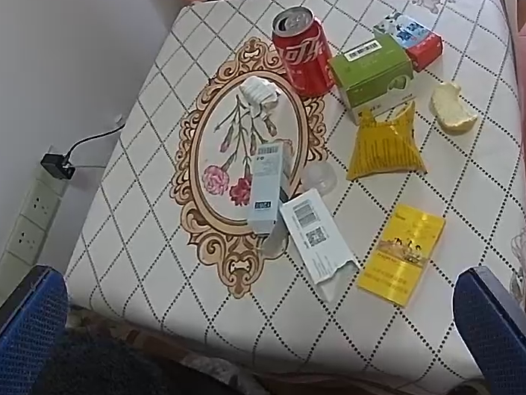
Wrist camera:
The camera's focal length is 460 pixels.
If an object sitting exactly at the photo's centre swapped places with the green carton at 374,73, which way would that object move, left or right?

right

When adding a border on one side to centre the green carton at 374,73, which side is left without a border, left or right?

left

